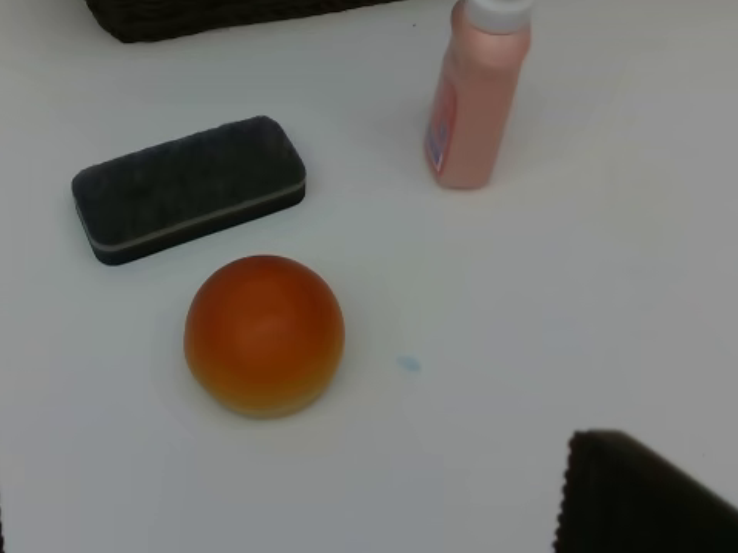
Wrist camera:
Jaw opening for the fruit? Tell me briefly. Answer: It measures about 6.8 cm.
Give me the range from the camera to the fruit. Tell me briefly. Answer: The depth is 37.7 cm.
